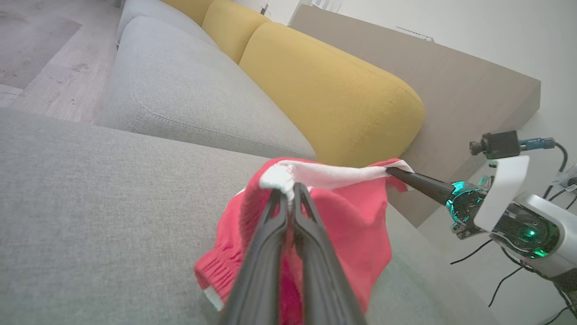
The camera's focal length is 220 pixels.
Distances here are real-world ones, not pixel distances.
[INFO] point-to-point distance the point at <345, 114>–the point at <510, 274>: 86.5cm
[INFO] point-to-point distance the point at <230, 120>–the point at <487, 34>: 123.7cm
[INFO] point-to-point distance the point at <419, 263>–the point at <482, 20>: 125.0cm
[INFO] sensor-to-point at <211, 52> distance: 103.4cm
